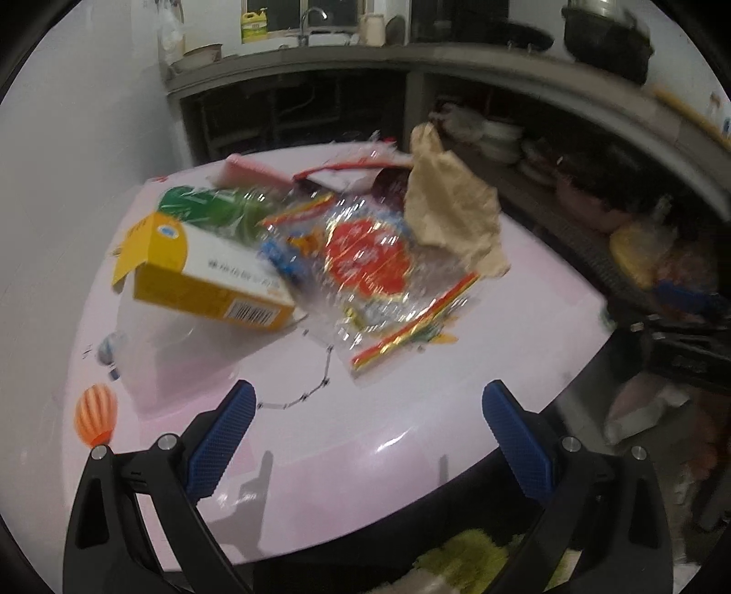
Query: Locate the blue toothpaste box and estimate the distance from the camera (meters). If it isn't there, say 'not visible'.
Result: not visible
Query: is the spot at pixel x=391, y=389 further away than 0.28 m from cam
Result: No
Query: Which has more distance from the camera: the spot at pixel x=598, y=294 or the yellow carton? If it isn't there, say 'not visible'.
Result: The spot at pixel x=598, y=294
